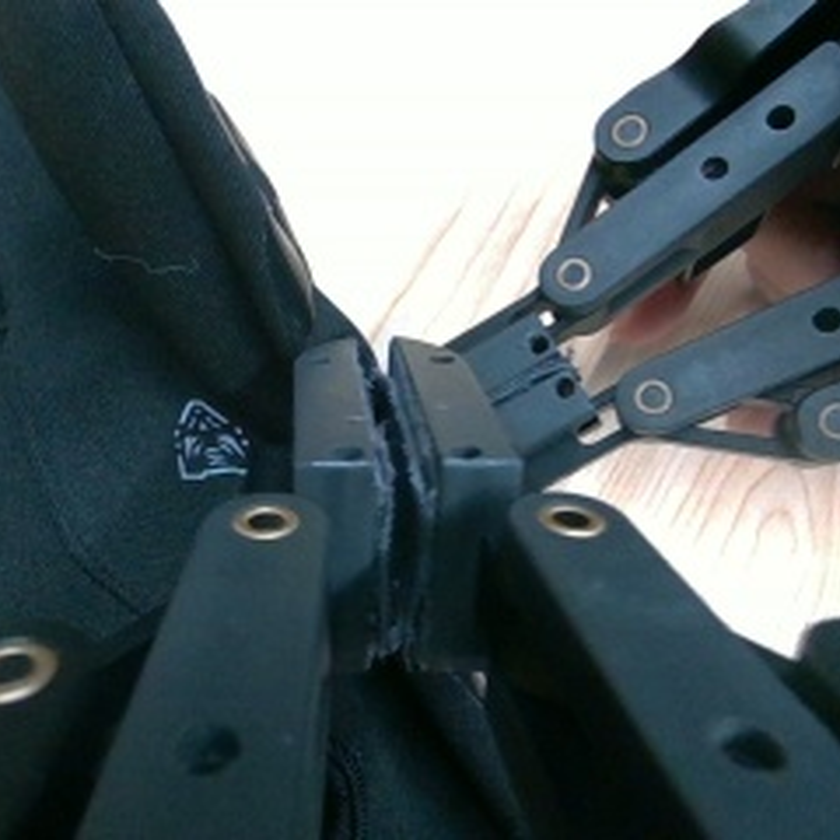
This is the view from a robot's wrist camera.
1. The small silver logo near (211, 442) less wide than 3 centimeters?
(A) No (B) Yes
(B) Yes
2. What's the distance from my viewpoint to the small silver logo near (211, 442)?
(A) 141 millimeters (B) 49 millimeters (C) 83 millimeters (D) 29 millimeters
(A) 141 millimeters
